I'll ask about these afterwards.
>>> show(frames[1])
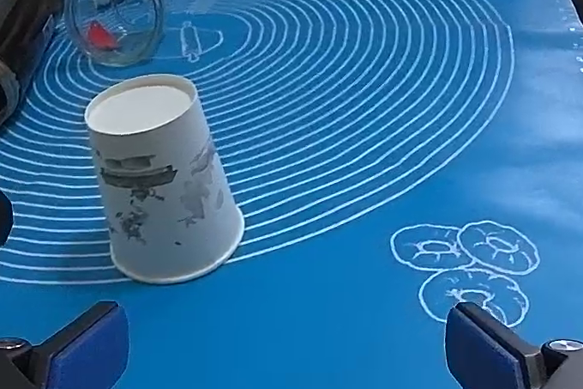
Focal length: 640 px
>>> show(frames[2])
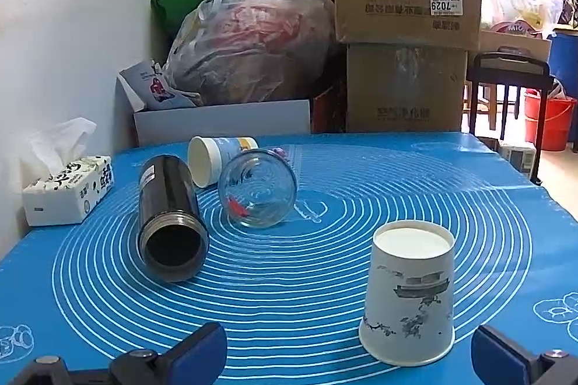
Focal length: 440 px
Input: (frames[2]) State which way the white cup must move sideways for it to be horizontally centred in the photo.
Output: left
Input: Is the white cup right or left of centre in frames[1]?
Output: left
